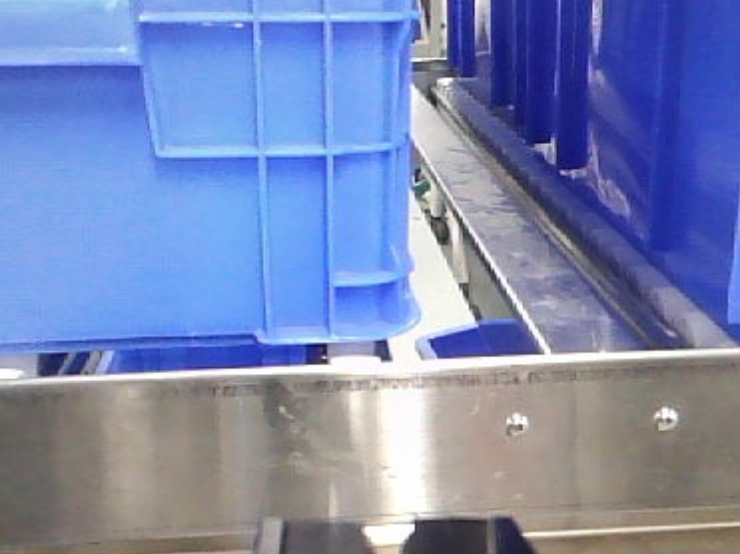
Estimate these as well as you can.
Q: Where along the depth axis is the ribbed blue bin at (82, 130), counting from the camera in inches?
A: 14.5
Q: Where along the depth axis is the spot at (84, 246), counting from the camera in inches?
A: 15.2
Q: Where along the depth axis is the steel rail at (342, 451), counting from the camera in inches?
A: 14.3
